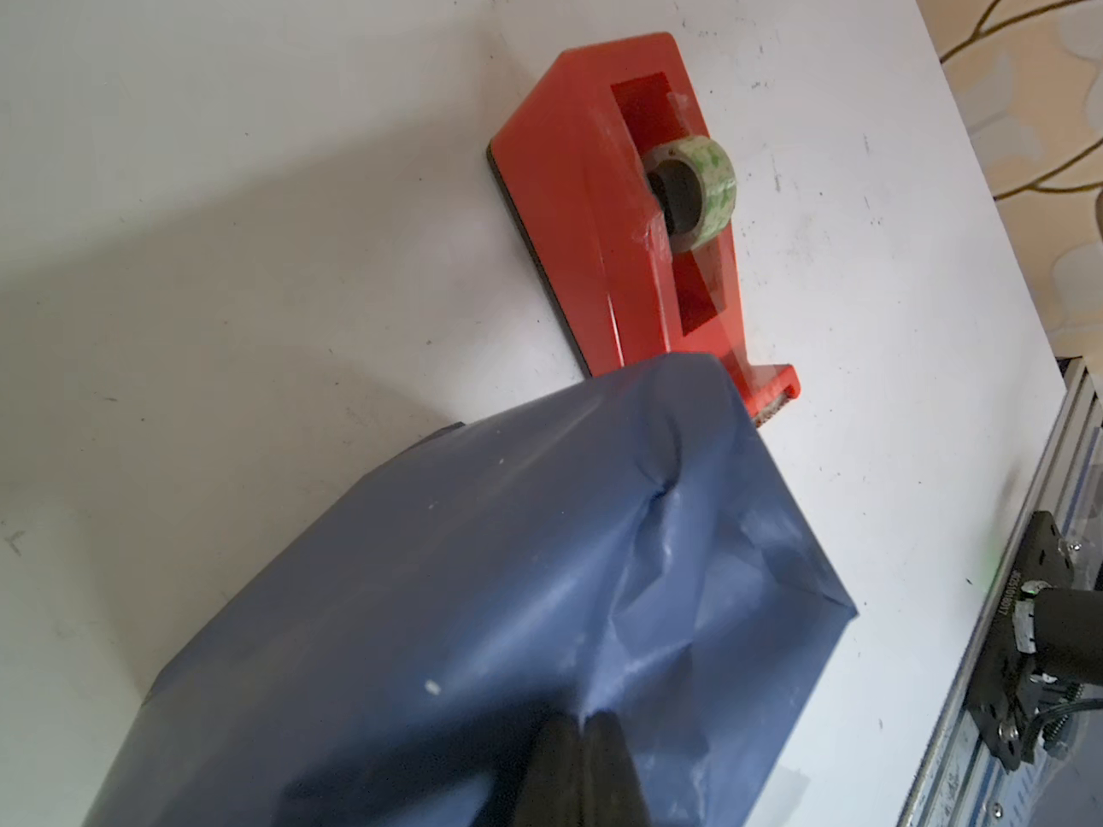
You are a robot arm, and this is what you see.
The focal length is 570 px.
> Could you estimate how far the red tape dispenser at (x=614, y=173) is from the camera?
8.0 in
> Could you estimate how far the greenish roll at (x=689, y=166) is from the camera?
8.2 in
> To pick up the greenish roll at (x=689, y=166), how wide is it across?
1.1 in
